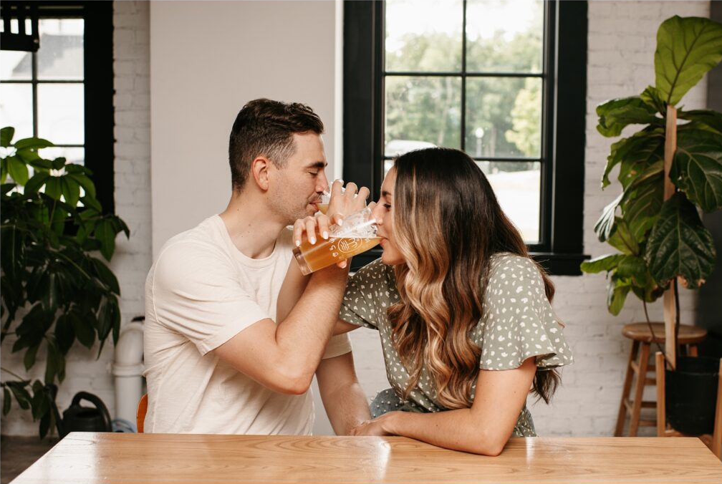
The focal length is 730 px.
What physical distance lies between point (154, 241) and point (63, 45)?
116cm

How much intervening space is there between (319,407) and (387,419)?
1.87 meters

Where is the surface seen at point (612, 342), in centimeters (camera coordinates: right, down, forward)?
(122, 49, 353)

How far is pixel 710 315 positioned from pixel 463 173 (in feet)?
7.83

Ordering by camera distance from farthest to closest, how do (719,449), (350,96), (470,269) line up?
1. (350,96)
2. (719,449)
3. (470,269)

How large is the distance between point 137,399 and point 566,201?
2.20m

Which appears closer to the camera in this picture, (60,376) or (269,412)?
(269,412)

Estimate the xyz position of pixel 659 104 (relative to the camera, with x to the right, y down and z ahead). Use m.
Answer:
(1.14, -0.52, 2.77)

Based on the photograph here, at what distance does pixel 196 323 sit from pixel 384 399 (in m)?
0.50

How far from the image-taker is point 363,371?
11.4ft

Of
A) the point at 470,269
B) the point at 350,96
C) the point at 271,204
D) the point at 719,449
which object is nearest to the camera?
the point at 470,269

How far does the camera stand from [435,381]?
148cm

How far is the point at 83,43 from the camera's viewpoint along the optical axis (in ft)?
11.5

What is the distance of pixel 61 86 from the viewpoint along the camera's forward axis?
3.55m

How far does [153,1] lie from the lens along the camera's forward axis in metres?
3.03

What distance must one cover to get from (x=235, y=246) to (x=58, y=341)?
179 cm

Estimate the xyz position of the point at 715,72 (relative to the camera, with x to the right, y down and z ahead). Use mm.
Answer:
(1624, -777, 3333)

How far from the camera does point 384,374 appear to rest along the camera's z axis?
3.47 m

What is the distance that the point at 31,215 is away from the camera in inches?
120

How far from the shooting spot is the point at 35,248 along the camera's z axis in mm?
2945

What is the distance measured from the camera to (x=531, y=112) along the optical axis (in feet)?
12.0

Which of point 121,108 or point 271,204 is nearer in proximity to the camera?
point 271,204

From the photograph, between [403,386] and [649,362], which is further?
[649,362]
